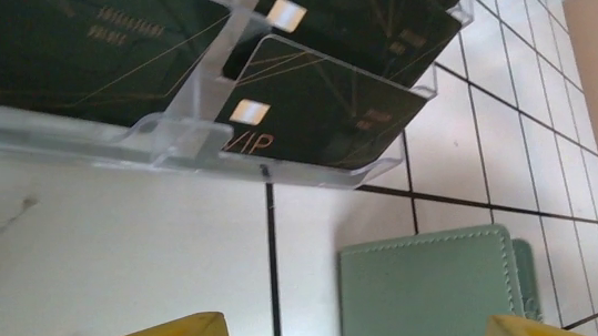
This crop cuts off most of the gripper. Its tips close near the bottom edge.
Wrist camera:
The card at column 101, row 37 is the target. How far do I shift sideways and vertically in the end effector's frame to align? left 2.4 inches and up 2.2 inches
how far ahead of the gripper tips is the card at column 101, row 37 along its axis 1.6 inches
